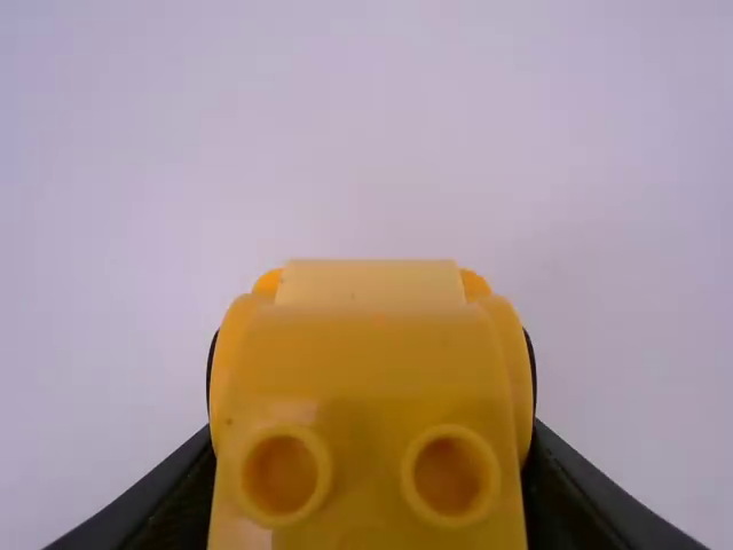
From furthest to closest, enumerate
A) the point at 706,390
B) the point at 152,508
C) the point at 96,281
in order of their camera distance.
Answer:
the point at 706,390 > the point at 96,281 > the point at 152,508

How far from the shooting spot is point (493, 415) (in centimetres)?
6.6

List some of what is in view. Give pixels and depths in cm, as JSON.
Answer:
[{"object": "taxi", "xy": [369, 379], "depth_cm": 6.6}]

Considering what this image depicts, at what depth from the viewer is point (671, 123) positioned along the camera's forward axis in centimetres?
23.8

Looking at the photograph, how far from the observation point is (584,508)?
62mm

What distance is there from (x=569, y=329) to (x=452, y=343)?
0.565ft

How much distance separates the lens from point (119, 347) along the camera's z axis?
0.653ft

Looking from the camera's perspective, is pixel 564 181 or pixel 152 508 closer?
pixel 152 508

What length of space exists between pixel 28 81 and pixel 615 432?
0.325 metres

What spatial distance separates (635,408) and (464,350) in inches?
7.65

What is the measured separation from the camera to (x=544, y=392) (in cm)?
21.4

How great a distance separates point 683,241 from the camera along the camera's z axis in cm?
23.0

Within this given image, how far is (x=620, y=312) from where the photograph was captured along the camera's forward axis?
0.222 metres

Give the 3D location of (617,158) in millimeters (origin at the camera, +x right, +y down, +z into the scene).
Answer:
(130, -63, 232)

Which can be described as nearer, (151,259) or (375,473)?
(375,473)

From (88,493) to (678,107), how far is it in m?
0.345

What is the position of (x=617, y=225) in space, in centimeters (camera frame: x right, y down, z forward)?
(12.8, -2.8, 22.8)

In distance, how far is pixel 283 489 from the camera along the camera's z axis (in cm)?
6.5
